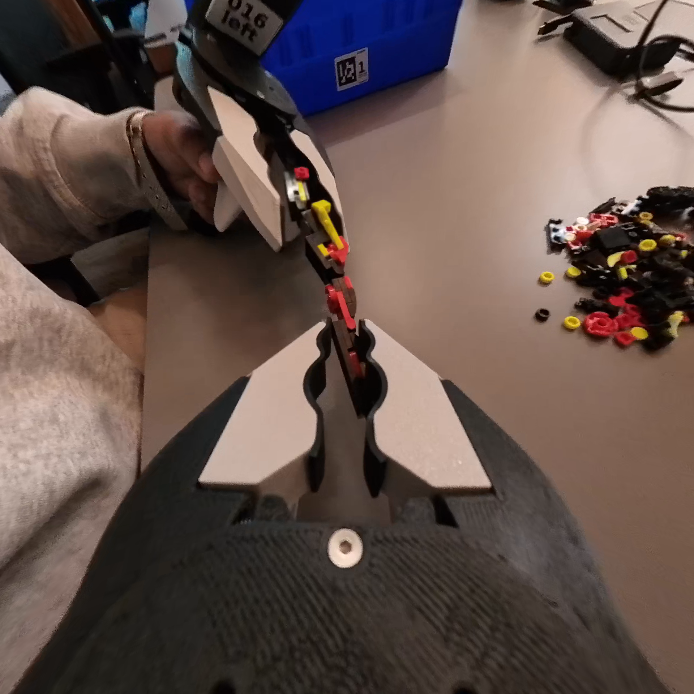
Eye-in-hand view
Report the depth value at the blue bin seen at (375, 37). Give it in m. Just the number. 0.314
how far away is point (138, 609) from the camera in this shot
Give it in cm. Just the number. 4.3
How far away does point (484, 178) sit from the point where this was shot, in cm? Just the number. 25.8
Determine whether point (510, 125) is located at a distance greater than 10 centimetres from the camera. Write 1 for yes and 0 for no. 1
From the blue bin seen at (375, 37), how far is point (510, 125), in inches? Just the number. 6.9
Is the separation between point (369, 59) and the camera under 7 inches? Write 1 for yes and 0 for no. 0
